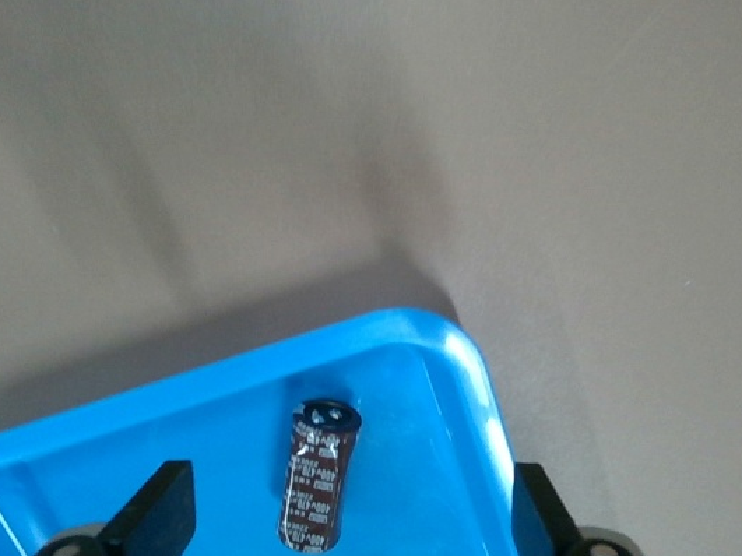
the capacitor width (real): 25 millimeters.
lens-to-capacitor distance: 224 millimeters.
